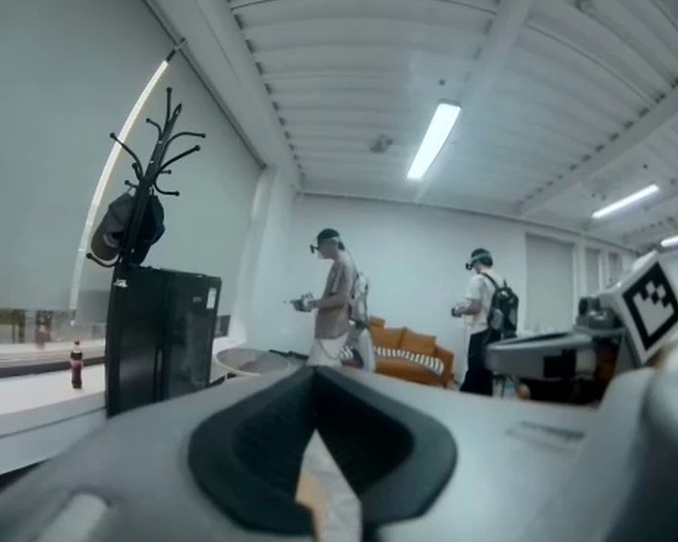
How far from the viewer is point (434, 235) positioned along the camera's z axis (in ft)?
10.357

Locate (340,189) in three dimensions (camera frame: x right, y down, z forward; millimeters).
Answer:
(41, -1207, 3163)

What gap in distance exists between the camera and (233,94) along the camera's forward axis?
1.355m

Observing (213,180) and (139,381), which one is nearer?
(139,381)

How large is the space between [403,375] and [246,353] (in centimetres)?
173.1

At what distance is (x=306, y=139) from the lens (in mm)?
2273

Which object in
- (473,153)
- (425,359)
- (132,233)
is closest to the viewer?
(132,233)

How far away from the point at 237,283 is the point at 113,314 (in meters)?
1.714

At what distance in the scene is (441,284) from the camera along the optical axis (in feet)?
10.078

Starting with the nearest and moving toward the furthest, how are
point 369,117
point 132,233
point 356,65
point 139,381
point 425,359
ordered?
point 132,233 < point 139,381 < point 356,65 < point 369,117 < point 425,359

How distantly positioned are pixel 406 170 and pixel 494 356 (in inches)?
116.01

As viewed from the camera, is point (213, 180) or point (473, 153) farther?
point (473, 153)

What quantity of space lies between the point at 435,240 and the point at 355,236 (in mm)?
1181

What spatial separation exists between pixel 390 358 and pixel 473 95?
2.678 m

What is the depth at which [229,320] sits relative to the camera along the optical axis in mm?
2134

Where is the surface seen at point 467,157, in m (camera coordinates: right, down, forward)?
(1.497, -1.246, 2.198)

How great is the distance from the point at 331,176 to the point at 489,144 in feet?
6.730

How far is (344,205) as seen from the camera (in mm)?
3233

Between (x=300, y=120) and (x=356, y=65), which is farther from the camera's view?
(x=300, y=120)

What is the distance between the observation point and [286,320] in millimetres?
3013

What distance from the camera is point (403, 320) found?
3.024 meters

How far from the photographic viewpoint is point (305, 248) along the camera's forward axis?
3147mm

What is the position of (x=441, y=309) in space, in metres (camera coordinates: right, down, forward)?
(1.442, 0.549, 3.028)
